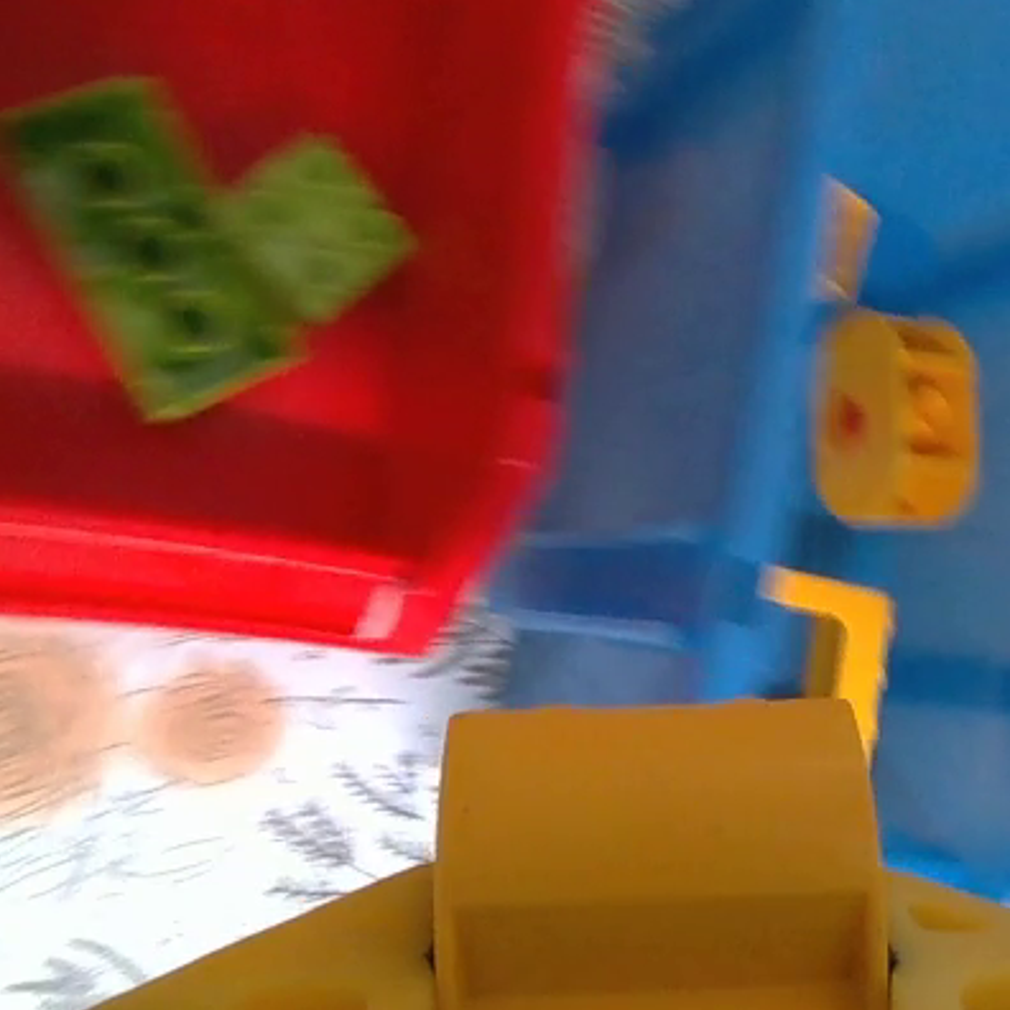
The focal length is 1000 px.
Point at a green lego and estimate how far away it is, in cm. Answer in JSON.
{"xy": [108, 174], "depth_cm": 19.9}
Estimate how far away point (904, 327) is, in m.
0.298
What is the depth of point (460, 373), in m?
0.209
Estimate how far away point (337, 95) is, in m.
0.244
